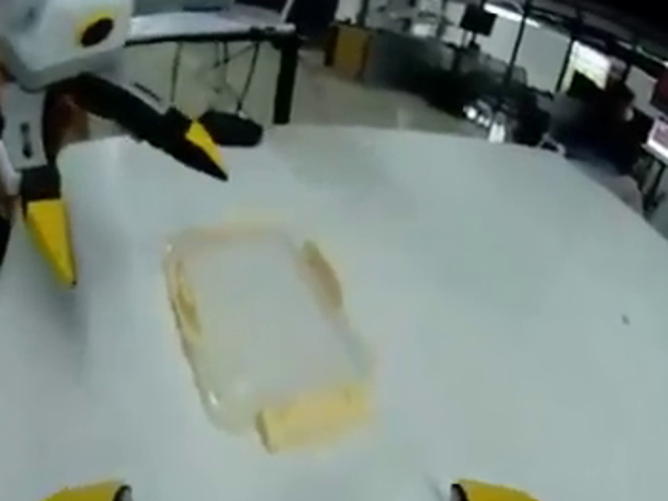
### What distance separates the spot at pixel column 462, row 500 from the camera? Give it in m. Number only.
0.09

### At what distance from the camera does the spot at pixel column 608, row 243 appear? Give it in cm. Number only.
56

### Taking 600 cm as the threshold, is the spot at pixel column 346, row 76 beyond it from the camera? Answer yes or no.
no

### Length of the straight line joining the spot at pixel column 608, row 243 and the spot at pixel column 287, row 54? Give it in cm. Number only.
70

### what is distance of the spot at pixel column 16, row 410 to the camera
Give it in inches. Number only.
6

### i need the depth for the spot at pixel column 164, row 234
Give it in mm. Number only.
321

